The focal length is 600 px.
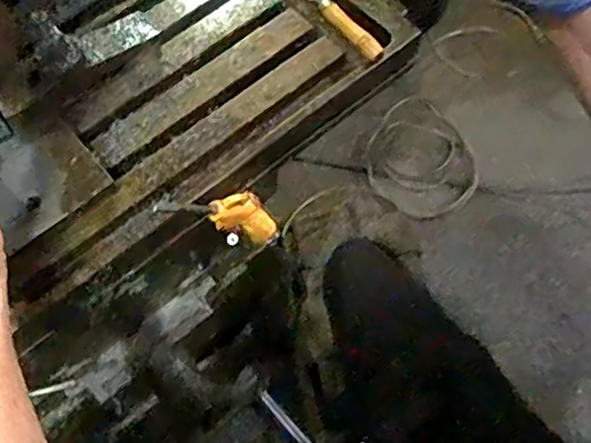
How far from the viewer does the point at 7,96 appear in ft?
1.636

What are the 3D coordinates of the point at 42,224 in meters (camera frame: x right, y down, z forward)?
(-0.216, 0.002, 0.491)

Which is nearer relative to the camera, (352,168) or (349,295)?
(349,295)

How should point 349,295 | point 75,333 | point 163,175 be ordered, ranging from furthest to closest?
point 349,295
point 75,333
point 163,175

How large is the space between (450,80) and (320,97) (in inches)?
38.93

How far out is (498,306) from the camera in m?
1.505

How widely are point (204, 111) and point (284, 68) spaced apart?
3.46 inches

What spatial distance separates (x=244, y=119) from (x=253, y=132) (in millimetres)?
20

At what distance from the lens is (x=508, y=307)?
4.946 ft

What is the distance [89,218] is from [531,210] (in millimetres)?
1262

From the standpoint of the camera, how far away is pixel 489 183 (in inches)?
60.42

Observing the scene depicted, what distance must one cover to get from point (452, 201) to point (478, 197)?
2.42 inches

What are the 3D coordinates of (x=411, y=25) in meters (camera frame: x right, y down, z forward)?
(0.114, -0.198, 0.602)

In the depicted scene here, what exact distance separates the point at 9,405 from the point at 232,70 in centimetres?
36.1

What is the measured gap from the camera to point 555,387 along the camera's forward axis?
54.90 inches

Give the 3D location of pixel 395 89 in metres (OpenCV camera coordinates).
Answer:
(0.245, -0.333, 1.511)

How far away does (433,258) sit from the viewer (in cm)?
150.9

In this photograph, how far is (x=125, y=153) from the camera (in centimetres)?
53.3

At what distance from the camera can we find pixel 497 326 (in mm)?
1483

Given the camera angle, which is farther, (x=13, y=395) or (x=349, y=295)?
(x=349, y=295)

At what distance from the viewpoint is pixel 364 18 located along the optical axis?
0.616 metres

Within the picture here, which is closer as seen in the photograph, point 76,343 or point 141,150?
point 141,150

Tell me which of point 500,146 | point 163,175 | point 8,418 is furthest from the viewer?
point 500,146
